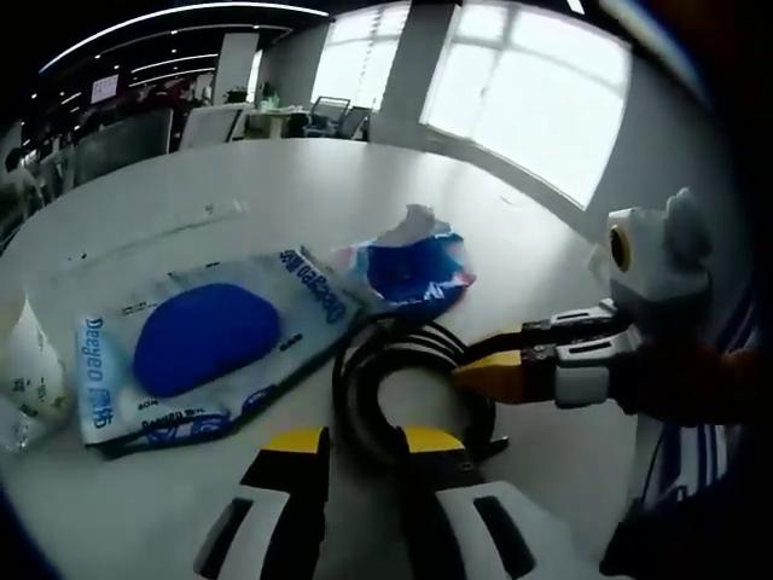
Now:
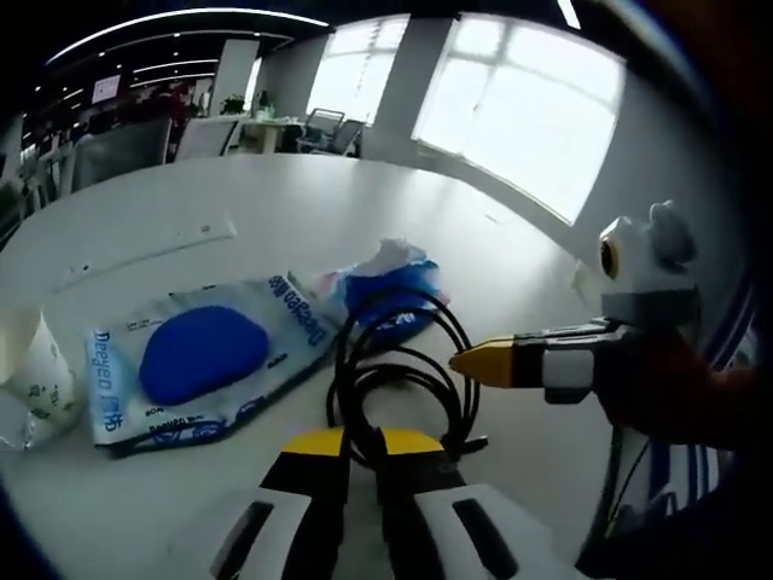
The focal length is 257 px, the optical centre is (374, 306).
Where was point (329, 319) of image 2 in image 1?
[349, 294]
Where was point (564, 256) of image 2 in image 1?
[578, 240]
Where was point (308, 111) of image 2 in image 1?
[313, 100]
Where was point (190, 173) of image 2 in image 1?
[194, 160]
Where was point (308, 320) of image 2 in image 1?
[326, 295]
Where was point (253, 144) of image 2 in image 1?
[258, 134]
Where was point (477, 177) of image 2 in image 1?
[488, 161]
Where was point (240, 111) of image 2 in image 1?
[244, 102]
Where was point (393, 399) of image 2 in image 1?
[422, 384]
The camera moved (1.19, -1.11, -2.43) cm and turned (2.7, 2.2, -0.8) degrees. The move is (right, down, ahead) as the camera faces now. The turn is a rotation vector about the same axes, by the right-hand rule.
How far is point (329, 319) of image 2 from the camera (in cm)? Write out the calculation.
Same point in image 1: (349, 294)
Lens distortion: small
Corrected for the turn = (349, 294) rotated by (-2.7, -2.2, 0.8) degrees = (339, 306)
Disparity in y = 306 − 319 = -13 px
Pixels from centre = 306 − 306 = 0 px
Depth = (focal length × move down − pixels from centre × move ahead) / disparity = (257 × (-1.11) − 0 × (-2.43)) / (-13) = (-285.27 − 0) / (-13) = -285.27 / (-13) = 21.9 cm
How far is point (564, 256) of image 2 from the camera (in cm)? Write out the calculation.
Same point in image 1: (578, 240)
Lens distortion: too large to triangulate
Depth by eye ≈ 88.4 cm
